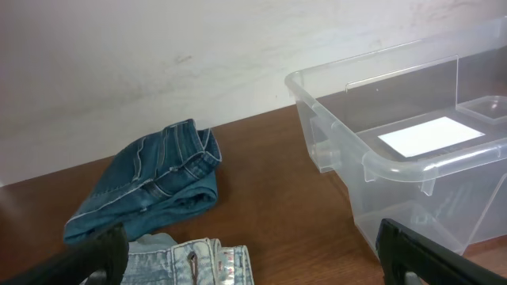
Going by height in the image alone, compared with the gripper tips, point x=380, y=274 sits lower.
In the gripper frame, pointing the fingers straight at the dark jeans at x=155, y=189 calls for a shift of 137 millimetres to the left and 142 millimetres down.
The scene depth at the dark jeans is 355 millimetres.
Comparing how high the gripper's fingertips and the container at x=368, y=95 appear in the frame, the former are lower.
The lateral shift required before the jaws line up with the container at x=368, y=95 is 185 millimetres to the right.
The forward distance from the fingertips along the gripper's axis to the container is 338 millimetres.
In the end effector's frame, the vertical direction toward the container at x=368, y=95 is down.
